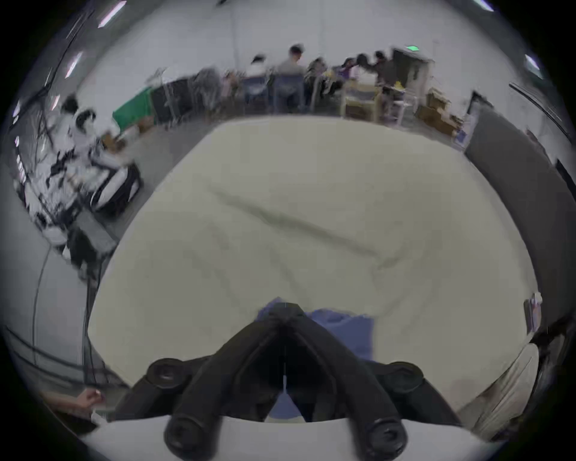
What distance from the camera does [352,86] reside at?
1.72 meters

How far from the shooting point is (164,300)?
0.36 metres

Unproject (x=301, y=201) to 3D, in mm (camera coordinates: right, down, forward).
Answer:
(40, -91, 522)

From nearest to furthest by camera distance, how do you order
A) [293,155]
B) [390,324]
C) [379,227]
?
[390,324], [379,227], [293,155]

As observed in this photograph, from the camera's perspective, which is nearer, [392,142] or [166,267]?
[166,267]

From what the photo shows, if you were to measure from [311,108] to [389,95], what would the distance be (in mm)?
1600

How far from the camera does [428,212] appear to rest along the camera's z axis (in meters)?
0.42

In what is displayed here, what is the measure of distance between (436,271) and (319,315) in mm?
310

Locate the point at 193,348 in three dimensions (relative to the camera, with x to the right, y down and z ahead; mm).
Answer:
(-207, 258, 280)

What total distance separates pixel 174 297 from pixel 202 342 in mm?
152

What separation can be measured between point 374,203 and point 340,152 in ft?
1.19

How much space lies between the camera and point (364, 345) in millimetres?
254

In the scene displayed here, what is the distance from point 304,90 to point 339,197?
8.589 feet

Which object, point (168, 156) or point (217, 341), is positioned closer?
point (217, 341)

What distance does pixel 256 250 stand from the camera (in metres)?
0.43

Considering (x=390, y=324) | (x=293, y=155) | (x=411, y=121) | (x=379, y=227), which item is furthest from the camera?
(x=411, y=121)

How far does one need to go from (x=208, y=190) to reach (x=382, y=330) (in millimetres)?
747

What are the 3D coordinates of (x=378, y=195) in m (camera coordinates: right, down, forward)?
(0.293, -0.116, 0.496)

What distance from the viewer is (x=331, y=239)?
415 millimetres

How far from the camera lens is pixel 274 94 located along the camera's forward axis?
2314mm

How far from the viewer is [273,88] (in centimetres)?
222.8

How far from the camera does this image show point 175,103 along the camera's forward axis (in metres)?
2.89

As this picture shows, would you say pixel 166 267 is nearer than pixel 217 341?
No
